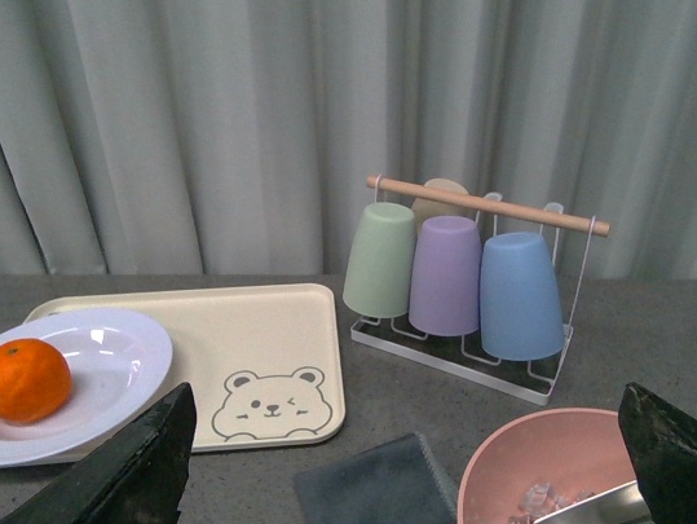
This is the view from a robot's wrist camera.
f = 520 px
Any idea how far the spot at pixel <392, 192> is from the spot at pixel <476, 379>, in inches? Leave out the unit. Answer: 8.8
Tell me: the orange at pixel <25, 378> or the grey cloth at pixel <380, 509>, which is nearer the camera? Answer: grey cloth
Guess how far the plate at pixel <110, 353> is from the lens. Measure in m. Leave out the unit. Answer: 0.588
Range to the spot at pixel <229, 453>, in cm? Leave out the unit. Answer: 46.1
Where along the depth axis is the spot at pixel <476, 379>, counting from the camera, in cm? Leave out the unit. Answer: 53.7
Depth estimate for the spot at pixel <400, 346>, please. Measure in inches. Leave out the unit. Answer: 22.8
